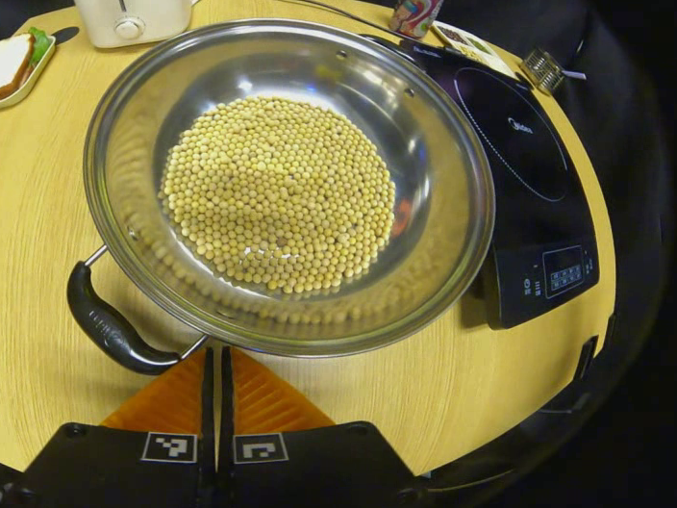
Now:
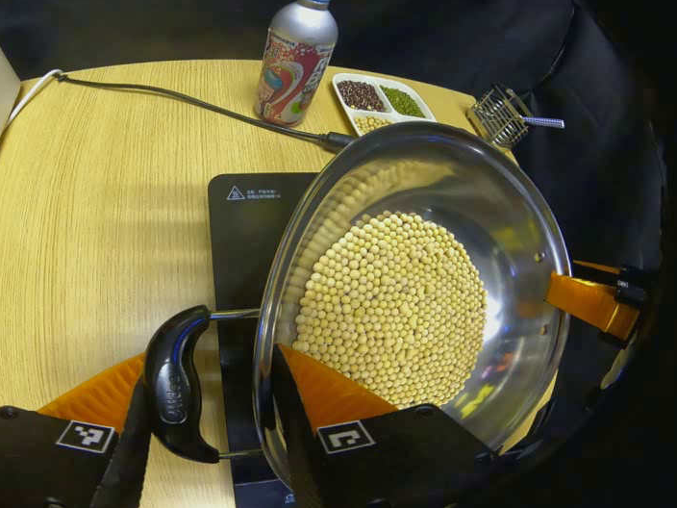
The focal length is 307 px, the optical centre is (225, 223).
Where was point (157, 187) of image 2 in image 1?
hidden
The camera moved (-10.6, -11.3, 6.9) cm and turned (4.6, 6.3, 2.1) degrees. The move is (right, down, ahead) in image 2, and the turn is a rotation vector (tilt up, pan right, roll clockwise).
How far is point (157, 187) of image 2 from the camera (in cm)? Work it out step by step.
In image 1: hidden, so can't triangulate
Estimated depth ≈ 23.7 cm
